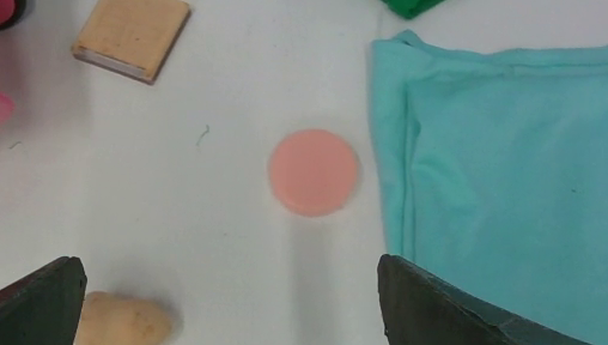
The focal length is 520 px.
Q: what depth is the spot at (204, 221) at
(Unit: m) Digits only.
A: 0.330
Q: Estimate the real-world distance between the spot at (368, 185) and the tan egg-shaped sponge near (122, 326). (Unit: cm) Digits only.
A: 17.5
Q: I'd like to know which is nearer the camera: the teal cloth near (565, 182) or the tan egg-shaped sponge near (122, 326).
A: tan egg-shaped sponge
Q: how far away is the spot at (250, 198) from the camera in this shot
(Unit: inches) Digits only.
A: 13.3
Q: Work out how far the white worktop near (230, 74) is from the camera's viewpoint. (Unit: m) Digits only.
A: 0.369
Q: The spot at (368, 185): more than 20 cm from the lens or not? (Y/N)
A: Y
